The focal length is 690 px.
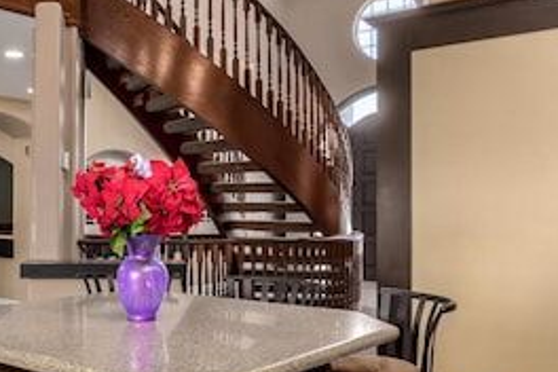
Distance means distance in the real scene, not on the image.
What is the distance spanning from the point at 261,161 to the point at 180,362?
4771 millimetres

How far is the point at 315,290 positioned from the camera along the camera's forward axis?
20.3ft

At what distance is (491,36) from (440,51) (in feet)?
1.04

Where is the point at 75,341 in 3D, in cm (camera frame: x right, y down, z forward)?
(-54, 41, 174)

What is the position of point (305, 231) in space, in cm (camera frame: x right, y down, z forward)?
(23, 46, 713)

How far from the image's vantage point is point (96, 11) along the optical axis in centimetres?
504

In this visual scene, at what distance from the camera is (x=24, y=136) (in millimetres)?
8297

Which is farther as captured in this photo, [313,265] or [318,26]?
[318,26]

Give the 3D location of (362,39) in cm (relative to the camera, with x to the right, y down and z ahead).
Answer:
(110, -207, 1029)

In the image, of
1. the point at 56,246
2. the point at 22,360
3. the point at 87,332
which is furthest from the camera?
the point at 56,246

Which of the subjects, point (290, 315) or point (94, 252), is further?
point (94, 252)

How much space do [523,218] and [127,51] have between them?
9.67ft

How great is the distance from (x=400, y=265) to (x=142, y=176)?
329 centimetres

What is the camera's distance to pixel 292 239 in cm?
615

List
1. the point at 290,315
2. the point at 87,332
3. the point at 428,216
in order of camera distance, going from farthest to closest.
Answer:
the point at 428,216
the point at 290,315
the point at 87,332

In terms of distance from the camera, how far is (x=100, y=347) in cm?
168

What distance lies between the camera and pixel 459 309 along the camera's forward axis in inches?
190

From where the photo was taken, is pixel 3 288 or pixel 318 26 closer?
pixel 3 288

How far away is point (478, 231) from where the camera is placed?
4802 millimetres

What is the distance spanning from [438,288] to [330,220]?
2244mm

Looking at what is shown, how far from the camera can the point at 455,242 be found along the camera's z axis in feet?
16.0

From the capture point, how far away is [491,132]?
4783 millimetres

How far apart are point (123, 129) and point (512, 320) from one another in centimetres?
444
